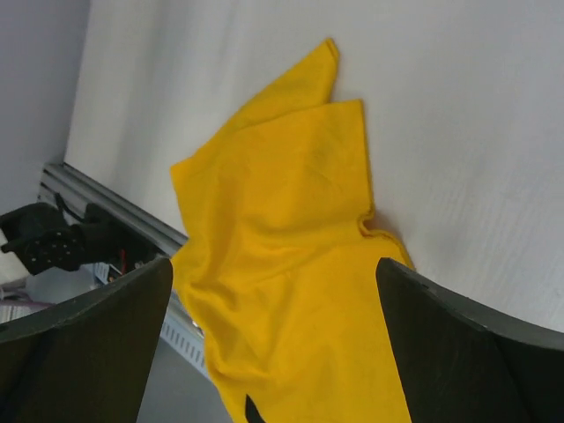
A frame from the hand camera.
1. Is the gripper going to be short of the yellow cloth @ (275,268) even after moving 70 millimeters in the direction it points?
Yes
